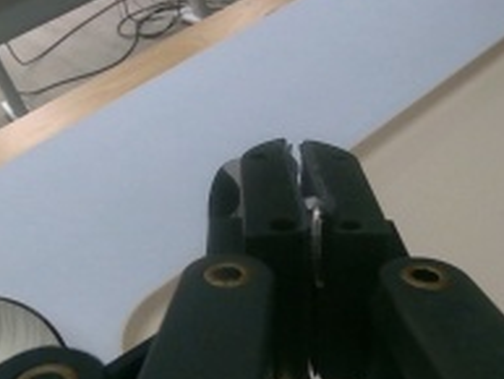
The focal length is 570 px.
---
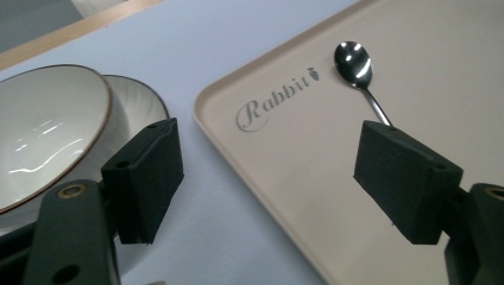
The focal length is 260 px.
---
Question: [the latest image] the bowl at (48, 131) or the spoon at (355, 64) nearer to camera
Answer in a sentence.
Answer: The bowl is closer to the camera.

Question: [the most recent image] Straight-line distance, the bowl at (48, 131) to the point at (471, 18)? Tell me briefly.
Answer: Somewhere around 16.8 in.

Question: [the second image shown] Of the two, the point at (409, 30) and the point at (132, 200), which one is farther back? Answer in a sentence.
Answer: That would be the point at (409, 30).

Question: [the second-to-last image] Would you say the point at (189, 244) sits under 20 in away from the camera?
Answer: yes

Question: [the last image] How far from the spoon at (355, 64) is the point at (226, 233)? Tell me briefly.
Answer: roughly 7.3 in

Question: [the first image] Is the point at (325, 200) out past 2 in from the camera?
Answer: yes

